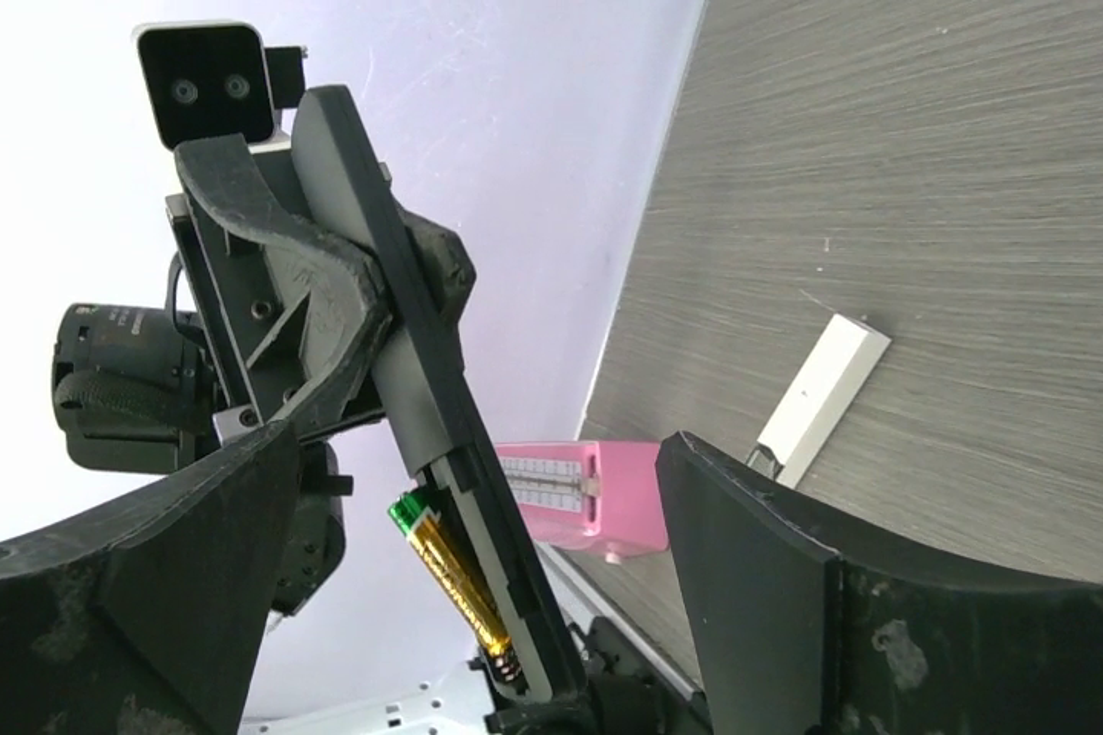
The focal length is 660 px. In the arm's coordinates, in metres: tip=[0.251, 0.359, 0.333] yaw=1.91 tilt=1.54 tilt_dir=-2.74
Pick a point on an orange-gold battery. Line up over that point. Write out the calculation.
Orange-gold battery: pixel (412, 513)
Going straight down, the gripper lands at: (477, 444)
Error right in the image ~ -0.019 m
Error up in the image ~ -0.010 m
Image right, in the arm's axes = (cos(yaw), sin(yaw)) = (cos(1.91), sin(1.91)) = (-0.333, 0.943)
Image up, in the arm's axes = (-sin(yaw), cos(yaw)) = (-0.943, -0.333)
Move = error right * image right + error up * image up = -0.019 * (-0.333, 0.943) + (-0.010) * (-0.943, -0.333) = (0.016, -0.015) m
Target = tip + move = (0.251, 0.359) + (0.016, -0.015) = (0.267, 0.344) m
Distance to move = sqrt(0.016**2 + (-0.015)**2) = 0.022 m
Already lined up (within 0.02 m)? 0.022 >= 0.02, so no
